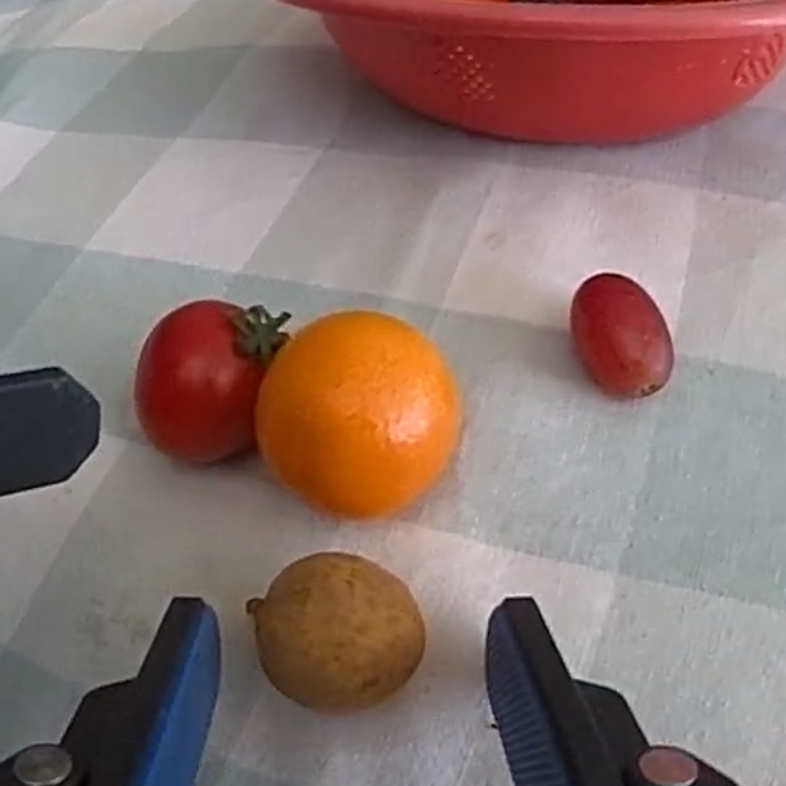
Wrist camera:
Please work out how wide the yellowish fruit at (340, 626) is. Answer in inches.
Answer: Roughly 1.0 in.
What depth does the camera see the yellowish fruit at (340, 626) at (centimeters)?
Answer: The yellowish fruit at (340, 626) sits about 11.6 cm away.
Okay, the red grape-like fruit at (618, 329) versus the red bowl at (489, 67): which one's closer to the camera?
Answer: the red grape-like fruit
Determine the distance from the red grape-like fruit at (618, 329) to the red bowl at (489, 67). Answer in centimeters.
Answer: Close to 7.2 cm.
